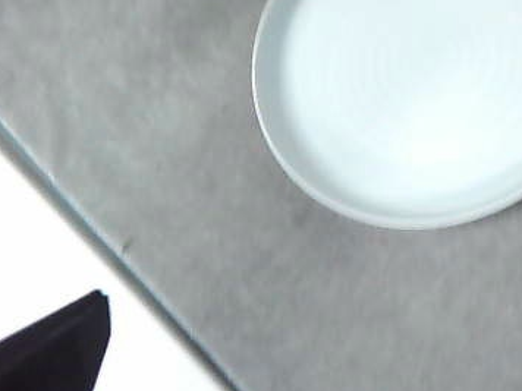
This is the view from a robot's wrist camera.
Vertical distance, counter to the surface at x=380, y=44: 0.0 in
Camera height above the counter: 12.3 in
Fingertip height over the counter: 7.5 in
